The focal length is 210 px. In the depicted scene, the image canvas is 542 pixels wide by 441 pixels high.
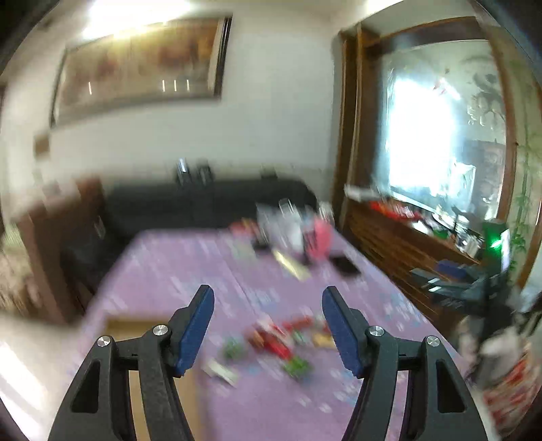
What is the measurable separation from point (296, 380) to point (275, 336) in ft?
0.368

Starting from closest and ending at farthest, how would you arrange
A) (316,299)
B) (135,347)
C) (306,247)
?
(135,347)
(316,299)
(306,247)

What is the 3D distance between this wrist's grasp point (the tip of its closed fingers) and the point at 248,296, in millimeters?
411

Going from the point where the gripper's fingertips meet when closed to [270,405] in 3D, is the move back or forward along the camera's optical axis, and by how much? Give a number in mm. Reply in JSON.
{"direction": "forward", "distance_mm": 123}

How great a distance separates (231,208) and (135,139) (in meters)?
1.103

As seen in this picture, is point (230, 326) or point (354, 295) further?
point (354, 295)

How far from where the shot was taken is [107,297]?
0.407 meters

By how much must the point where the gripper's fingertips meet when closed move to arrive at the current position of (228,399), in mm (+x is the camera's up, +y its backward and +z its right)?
(-237, -127, -65)

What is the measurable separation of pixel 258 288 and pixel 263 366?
0.244 m

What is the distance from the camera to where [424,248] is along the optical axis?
2.934ft

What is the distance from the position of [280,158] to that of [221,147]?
1.844ft

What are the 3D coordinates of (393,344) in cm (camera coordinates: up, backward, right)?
(-4.6, -6.6, 5.2)

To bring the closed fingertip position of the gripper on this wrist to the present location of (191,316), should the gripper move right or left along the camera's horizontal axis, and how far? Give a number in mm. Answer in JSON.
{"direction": "left", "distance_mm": 36}

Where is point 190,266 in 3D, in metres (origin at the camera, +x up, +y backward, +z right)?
(-0.103, -0.620, -0.243)

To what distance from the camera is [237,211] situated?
1660 mm

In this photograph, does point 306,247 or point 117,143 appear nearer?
point 306,247

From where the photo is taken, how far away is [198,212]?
1573 millimetres

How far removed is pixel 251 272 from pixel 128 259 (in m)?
0.428

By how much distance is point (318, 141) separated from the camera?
189.0 cm

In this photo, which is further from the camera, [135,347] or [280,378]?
[280,378]

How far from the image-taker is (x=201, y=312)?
9.8 cm

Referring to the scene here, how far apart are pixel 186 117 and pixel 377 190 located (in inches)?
67.54

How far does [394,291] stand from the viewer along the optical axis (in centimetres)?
54.1

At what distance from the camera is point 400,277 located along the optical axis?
104.3 centimetres

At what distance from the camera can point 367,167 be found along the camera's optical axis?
1.537 meters

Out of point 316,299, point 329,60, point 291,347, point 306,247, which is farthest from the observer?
point 329,60

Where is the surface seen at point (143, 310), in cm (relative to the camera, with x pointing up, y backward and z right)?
(-18.4, -40.8, -29.7)
